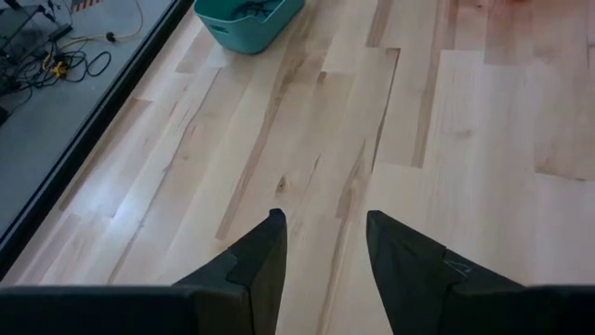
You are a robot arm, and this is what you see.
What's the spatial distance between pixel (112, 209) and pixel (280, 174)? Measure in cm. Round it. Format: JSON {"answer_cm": 20}
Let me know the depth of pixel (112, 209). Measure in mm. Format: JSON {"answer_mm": 338}
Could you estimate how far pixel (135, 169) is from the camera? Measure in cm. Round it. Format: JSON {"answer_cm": 36}
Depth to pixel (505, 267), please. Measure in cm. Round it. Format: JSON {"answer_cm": 22}
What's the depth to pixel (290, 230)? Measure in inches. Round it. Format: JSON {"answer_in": 11}
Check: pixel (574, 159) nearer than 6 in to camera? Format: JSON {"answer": false}
